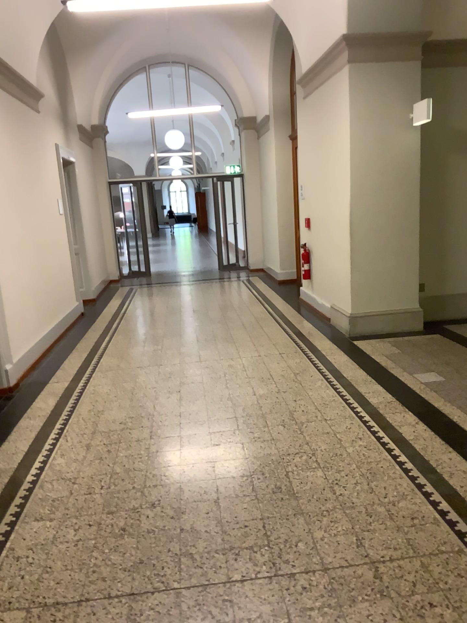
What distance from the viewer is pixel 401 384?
13.5 ft

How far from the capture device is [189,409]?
390cm

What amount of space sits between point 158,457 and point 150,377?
154 centimetres

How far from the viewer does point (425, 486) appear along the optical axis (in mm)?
2658

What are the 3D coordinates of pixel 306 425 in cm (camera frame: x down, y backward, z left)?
(79, -348, -49)

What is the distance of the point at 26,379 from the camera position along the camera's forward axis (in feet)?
16.2

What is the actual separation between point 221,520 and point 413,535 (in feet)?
2.91

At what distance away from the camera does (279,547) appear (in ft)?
7.50

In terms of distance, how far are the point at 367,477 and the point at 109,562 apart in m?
1.39

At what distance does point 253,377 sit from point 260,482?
1.70 metres

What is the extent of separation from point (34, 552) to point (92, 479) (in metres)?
0.62

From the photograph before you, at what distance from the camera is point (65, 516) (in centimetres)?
262

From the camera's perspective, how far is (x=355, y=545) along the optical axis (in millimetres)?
2266

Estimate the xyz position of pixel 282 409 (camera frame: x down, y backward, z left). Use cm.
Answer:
(73, -379, -35)

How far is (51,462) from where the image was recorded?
320 centimetres

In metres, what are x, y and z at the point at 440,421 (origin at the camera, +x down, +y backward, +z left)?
(0.74, -3.42, -1.37)

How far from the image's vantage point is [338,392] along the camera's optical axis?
405cm
